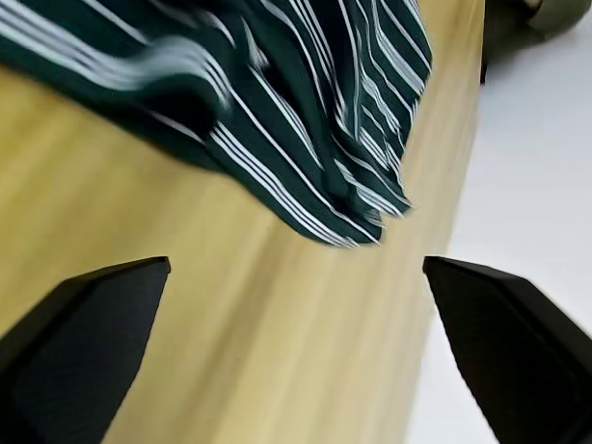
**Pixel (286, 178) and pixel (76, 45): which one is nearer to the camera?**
Pixel (76, 45).

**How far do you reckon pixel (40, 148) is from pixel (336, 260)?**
Approx. 21.8 centimeters.

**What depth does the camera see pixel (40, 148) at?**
Approx. 9.3 centimeters.

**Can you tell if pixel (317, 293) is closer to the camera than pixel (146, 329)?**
No.

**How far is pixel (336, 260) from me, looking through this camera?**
Approx. 26.7 centimeters.

